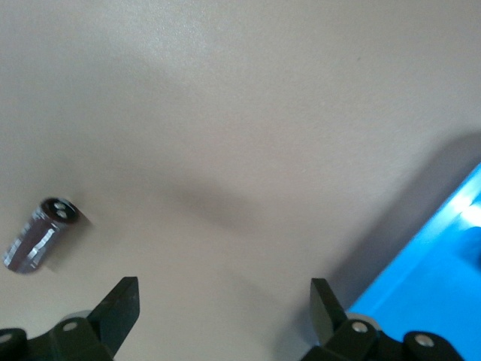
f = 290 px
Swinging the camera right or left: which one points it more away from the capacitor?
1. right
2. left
1
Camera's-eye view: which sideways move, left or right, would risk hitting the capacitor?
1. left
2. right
1
